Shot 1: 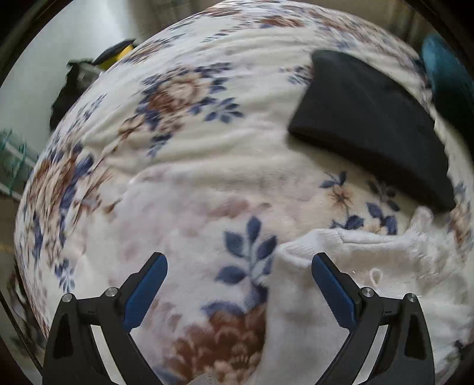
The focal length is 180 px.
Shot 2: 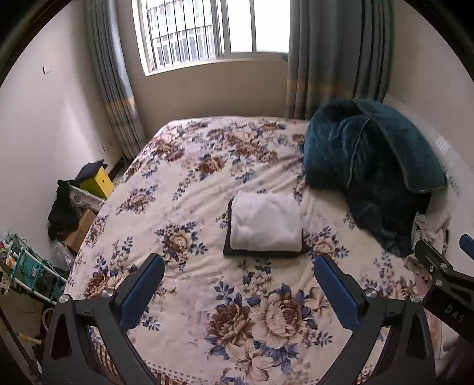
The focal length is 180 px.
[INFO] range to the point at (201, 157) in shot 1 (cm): 18.7
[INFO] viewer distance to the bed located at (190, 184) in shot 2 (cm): 85.2
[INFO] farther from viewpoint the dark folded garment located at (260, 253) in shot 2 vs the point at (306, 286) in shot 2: dark folded garment located at (260, 253) in shot 2
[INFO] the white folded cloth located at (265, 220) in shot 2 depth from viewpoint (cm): 63.8
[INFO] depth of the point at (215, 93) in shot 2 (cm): 137.1
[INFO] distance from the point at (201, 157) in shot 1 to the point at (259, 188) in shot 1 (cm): 7.3
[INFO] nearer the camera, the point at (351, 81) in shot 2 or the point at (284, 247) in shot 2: point at (284, 247) in shot 2
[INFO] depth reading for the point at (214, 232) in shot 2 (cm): 67.5
